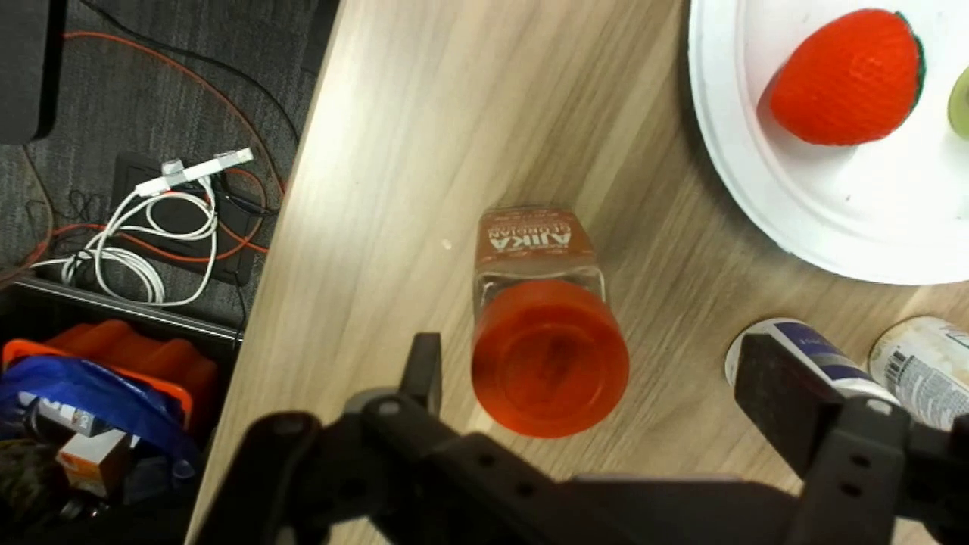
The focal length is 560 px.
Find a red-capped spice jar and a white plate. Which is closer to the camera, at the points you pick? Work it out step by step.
Red-capped spice jar: at (549, 364), depth ≈ 14.9 cm
White plate: at (859, 207), depth ≈ 23.5 cm
Comparison: 14.9 < 23.5
Closer: red-capped spice jar
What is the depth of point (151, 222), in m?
1.343
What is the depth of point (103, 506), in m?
1.190
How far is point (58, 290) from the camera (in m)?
1.330
